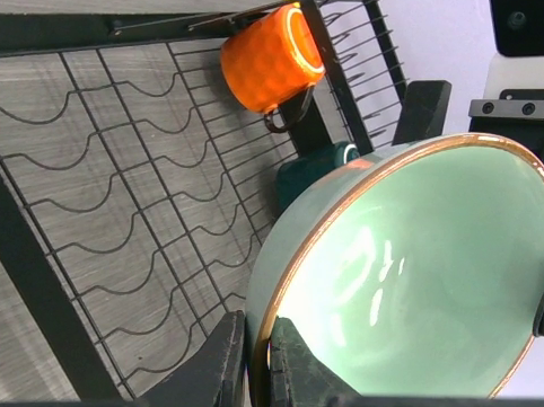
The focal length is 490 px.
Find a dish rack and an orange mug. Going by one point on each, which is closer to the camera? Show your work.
Dish rack: at (112, 159), depth ≈ 40.2 cm
Orange mug: at (271, 60), depth ≈ 49.4 cm
Compare the depths: 40.2 < 49.4
Answer: dish rack
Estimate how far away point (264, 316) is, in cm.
12.2
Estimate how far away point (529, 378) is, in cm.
81.2
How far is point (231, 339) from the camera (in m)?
0.114
